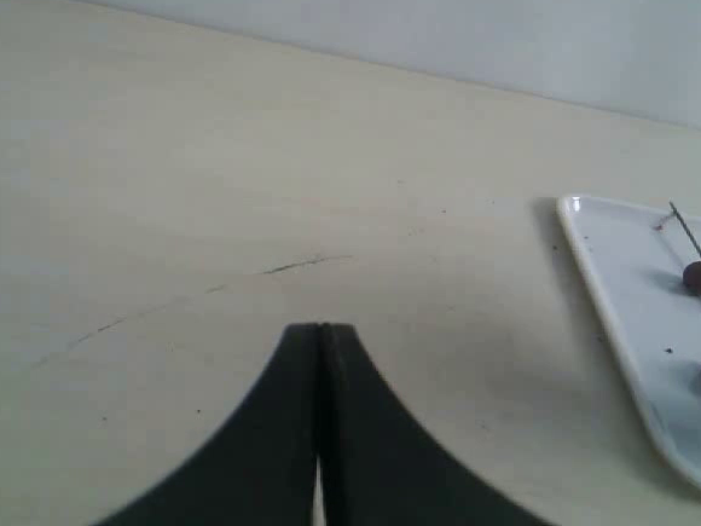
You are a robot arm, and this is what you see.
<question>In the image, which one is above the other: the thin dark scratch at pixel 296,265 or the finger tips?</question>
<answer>the thin dark scratch at pixel 296,265</answer>
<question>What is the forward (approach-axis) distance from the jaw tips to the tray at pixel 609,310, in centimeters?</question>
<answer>26.9 cm</answer>
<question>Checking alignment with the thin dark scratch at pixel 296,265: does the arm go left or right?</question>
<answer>left</answer>
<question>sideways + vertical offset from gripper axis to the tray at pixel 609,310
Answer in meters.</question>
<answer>0.203 m right / 0.142 m down</answer>
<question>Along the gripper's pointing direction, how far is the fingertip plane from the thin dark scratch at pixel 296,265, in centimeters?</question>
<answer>26.7 cm</answer>
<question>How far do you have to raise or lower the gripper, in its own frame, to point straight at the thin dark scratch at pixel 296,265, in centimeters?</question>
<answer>10.7 cm down</answer>
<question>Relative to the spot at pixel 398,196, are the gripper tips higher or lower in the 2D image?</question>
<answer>lower</answer>
